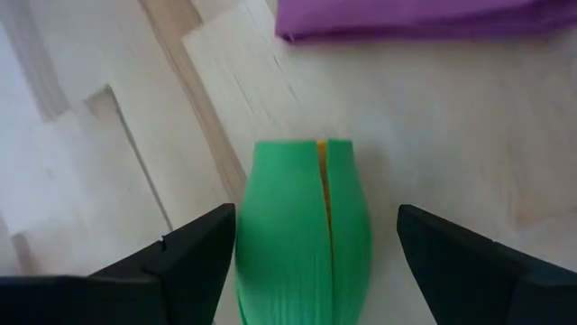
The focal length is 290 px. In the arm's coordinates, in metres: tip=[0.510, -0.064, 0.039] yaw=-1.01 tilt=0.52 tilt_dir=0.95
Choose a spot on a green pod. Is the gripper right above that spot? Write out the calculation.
Green pod: pixel (303, 228)
Where the gripper would land: (318, 216)
Error right in the picture ≈ -0.003 m
Error up in the picture ≈ -0.003 m
Picture right, in the arm's axes = (cos(yaw), sin(yaw)) = (cos(-1.01), sin(-1.01)) = (0.532, -0.847)
Picture up, in the arm's axes = (-sin(yaw), cos(yaw)) = (0.847, 0.532)
Move = error right · picture right + error up · picture up = -0.003 · (0.532, -0.847) + (-0.003) · (0.847, 0.532) = (-0.004, 0.001) m
Target = tip + move = (0.510, -0.064) + (-0.004, 0.001) = (0.506, -0.063) m
Distance to move = √((-0.004)² + 0.001²) = 0.004 m
Lined up (within 0.02 m)? 0.004 < 0.02, so yes
